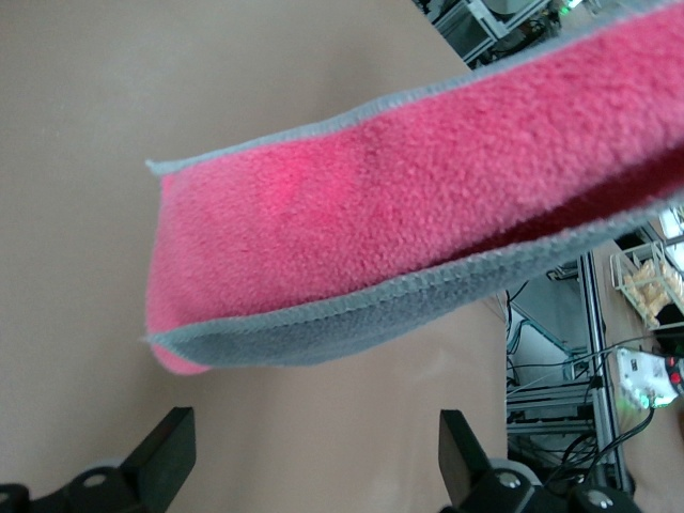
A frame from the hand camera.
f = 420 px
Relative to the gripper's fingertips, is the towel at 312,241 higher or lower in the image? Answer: higher
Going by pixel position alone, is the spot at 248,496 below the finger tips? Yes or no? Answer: yes
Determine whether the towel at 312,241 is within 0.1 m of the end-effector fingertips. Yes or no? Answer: yes
